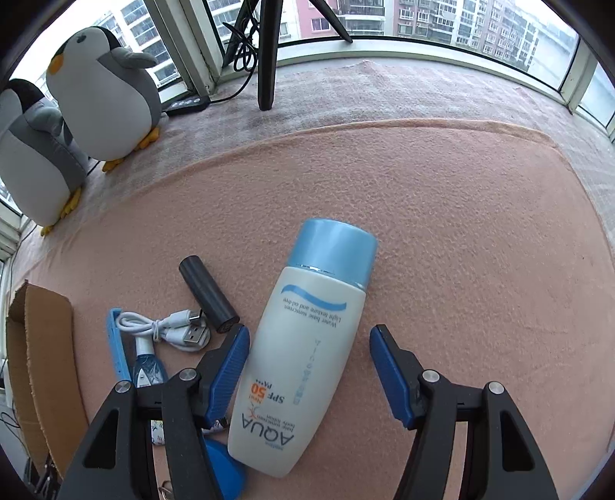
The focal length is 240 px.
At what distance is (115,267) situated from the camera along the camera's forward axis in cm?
16.1

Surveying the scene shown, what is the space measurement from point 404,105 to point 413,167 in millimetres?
96

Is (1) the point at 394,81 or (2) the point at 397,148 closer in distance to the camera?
(2) the point at 397,148

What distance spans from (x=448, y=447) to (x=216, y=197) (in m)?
0.195

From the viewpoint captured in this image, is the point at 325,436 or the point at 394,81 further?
the point at 394,81

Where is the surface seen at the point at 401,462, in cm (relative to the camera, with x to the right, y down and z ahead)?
(5.5, 11.6, 9.7)

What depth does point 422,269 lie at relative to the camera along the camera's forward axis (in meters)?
0.134

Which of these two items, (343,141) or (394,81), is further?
(394,81)

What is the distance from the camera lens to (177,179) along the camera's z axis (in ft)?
0.599

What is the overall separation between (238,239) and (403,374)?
0.417 feet

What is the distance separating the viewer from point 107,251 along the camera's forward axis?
0.556 feet

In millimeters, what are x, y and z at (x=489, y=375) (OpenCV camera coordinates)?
(114, 68, 106)

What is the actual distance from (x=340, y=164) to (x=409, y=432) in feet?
0.612

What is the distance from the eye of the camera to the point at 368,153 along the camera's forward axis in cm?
16.7

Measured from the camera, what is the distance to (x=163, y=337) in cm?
13.0

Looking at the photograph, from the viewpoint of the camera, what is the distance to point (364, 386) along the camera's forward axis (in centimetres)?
11.7

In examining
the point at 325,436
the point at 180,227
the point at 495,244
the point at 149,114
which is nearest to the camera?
the point at 325,436

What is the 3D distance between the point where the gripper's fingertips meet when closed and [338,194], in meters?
0.092

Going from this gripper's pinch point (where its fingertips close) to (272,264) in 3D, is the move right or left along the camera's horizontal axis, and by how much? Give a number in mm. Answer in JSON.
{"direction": "left", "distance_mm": 23}

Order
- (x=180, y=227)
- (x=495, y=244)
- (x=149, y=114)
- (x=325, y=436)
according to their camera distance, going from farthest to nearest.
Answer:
1. (x=149, y=114)
2. (x=180, y=227)
3. (x=495, y=244)
4. (x=325, y=436)

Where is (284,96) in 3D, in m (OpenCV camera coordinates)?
(-0.027, -0.186, 0.210)

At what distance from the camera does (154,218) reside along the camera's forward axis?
0.171m

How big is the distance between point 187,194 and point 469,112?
0.313m

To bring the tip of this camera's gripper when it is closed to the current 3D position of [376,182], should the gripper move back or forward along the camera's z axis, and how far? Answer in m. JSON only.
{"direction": "forward", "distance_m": 0.028}

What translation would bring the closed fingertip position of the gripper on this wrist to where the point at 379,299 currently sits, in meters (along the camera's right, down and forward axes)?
(0.039, -0.018, 0.002)

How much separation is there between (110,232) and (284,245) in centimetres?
18.8

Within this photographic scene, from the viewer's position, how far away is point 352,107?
0.629 feet
